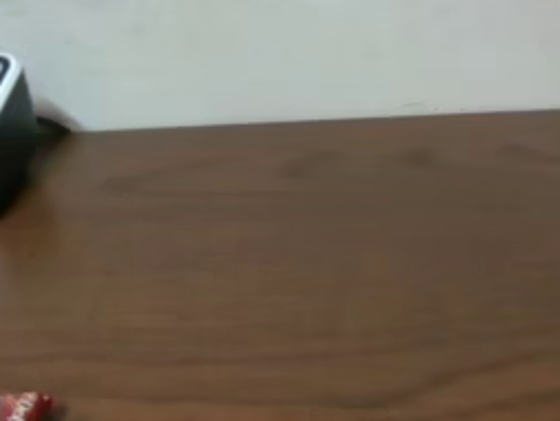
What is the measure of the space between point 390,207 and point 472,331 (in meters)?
0.127

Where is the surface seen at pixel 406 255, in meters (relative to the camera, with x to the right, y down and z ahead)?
(0.073, 0.027, 0.424)

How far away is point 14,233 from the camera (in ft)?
1.537

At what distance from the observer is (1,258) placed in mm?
442

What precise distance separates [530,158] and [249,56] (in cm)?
22.9

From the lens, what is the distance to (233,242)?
0.448 metres

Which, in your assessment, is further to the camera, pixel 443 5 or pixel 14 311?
pixel 443 5

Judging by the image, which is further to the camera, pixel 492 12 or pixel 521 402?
pixel 492 12

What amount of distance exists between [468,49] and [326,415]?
1.185 feet

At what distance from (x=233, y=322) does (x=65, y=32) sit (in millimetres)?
318

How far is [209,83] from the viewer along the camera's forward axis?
1.951 feet

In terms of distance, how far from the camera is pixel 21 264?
43.6 centimetres

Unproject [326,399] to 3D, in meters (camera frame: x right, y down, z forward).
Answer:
(0.021, 0.087, 0.328)

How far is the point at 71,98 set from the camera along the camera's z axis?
1.974 feet

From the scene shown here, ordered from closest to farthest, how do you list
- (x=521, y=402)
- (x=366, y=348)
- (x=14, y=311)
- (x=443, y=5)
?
1. (x=521, y=402)
2. (x=366, y=348)
3. (x=14, y=311)
4. (x=443, y=5)

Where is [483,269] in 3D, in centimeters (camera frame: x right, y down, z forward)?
(11.4, 3.3, 41.0)

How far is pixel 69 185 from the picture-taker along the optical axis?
52.5cm

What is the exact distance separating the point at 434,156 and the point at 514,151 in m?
0.058

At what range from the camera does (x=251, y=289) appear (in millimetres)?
405

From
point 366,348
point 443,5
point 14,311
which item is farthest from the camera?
point 443,5

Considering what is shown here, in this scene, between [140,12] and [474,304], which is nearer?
[474,304]

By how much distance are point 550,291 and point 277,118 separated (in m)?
0.289

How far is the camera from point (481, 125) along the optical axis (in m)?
0.575
